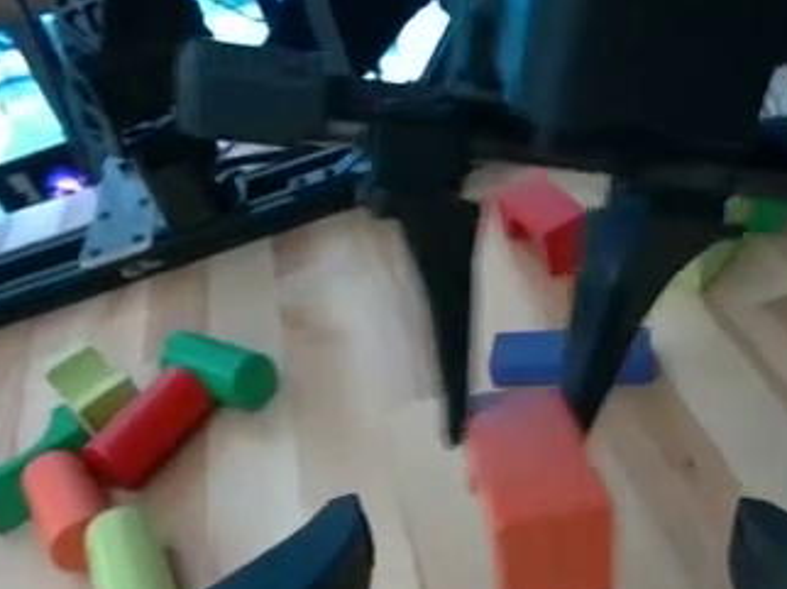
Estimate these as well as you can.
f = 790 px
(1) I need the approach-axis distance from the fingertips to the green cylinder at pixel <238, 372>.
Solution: 278 millimeters.
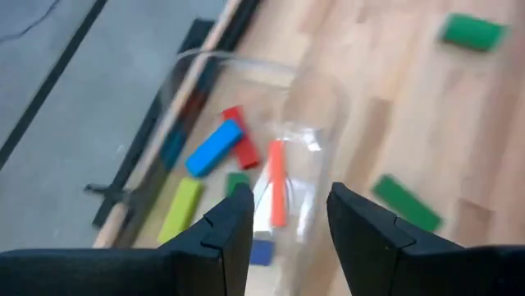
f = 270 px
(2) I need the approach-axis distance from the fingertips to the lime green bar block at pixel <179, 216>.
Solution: 157 millimeters.
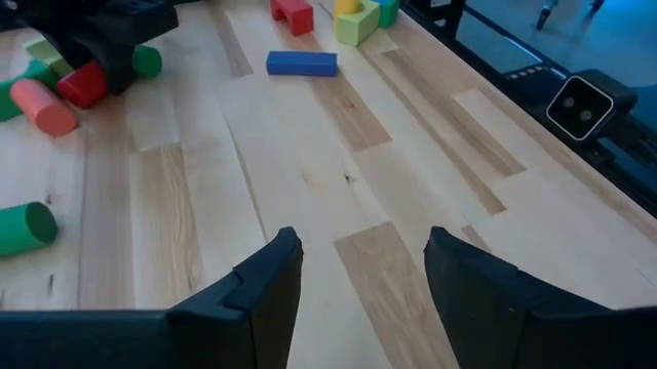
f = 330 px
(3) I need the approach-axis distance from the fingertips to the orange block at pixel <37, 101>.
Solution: 195 millimeters.
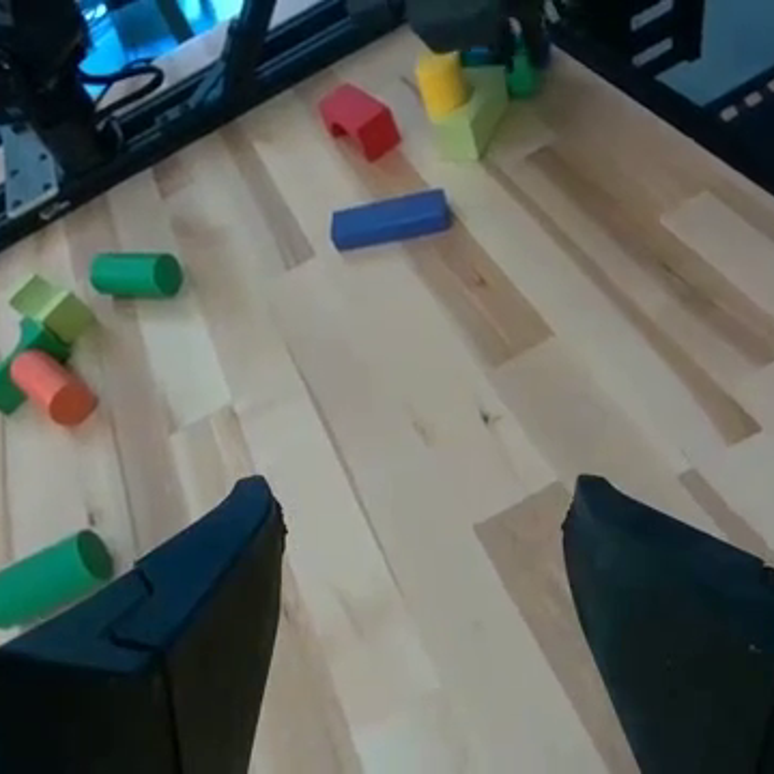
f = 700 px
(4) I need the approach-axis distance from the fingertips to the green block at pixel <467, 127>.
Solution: 389 millimeters.
